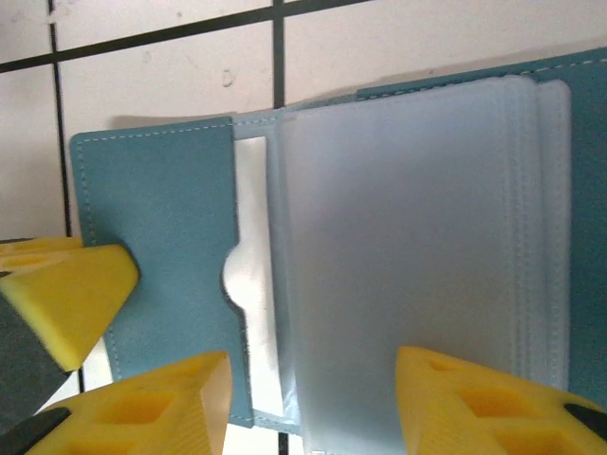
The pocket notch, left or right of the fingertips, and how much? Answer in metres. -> Around 0.020 m to the left.
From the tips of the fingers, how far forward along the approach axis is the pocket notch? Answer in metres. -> 0.035 m along the approach axis.
